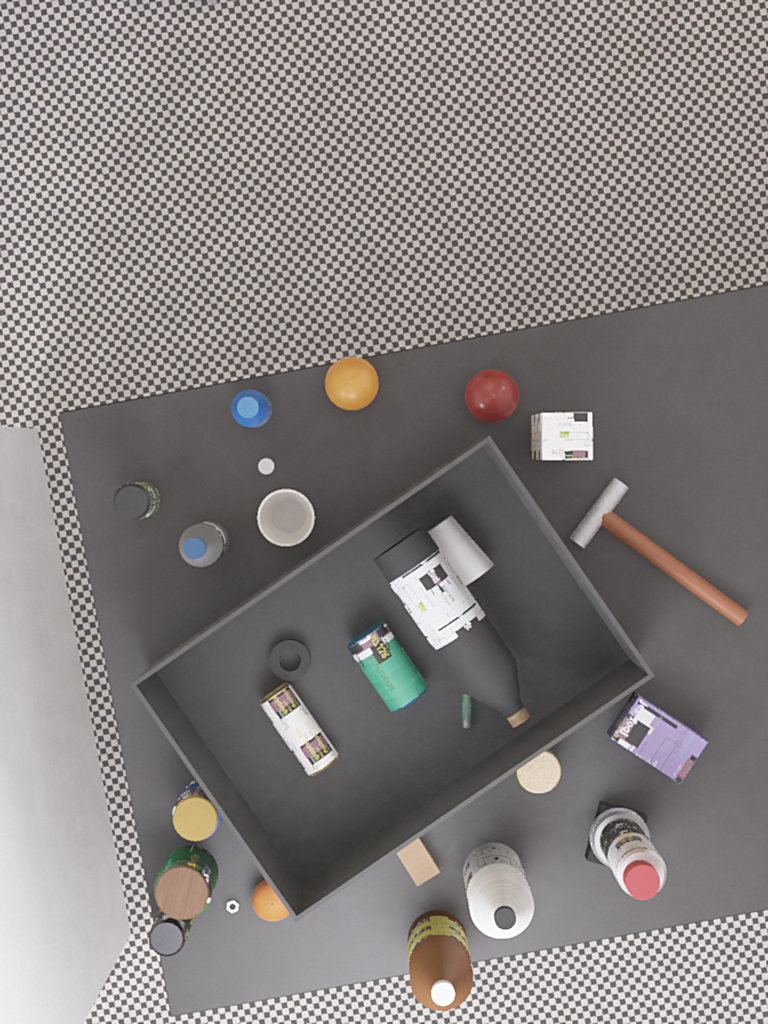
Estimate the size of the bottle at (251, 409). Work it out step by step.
Real size ≈ 5.7 cm
Edges: (231, 409), (271, 409)
Size in the image = 271 − 231 = 40 px
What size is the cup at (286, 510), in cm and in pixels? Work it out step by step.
Real size ≈ 8.1 cm
Edges: (286, 489), (286, 545)
Size in the image = 545 − 489 = 56 px
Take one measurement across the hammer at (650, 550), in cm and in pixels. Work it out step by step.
Real size ≈ 27.6 cm
Edges: (592, 508), (743, 619)
Size in the image = √((743 − 592)² + (619 − 508)²) = 187 px
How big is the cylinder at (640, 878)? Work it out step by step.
Real size ≈ 5.2 cm
Edges: (630, 863), (652, 896)
Size in the image = √((652 − 630)² + (896 − 863)²) = 40 px
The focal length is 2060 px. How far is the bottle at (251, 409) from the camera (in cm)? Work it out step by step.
Depth = focal length × real size / size in the image = 2060 × 5.7 / 40 = 293.6 cm
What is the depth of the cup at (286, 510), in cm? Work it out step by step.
Depth = focal length × real size / size in the image = 2060 × 8.1 / 56 = 298.0 cm
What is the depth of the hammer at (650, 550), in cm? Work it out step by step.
Depth = focal length × real size / size in the image = 2060 × 27.6 / 187 = 304.0 cm
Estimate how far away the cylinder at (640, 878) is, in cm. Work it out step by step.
Depth = focal length × real size / size in the image = 2060 × 5.2 / 40 = 267.8 cm
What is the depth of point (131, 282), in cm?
372.0
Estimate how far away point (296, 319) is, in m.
3.722
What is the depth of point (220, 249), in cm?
371.9
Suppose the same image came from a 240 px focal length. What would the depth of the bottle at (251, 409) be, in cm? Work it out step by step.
Depth = focal length × real size / size in the image = 240 × 5.7 / 40 = 34.2 cm
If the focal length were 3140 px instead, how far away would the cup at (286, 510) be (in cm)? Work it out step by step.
Depth = focal length × real size / size in the image = 3140 × 8.1 / 56 = 454.2 cm
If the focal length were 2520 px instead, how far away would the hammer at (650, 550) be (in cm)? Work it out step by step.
Depth = focal length × real size / size in the image = 2520 × 27.6 / 187 = 371.9 cm
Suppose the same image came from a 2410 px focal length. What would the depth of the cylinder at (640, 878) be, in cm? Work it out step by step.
Depth = focal length × real size / size in the image = 2410 × 5.2 / 40 = 313.3 cm
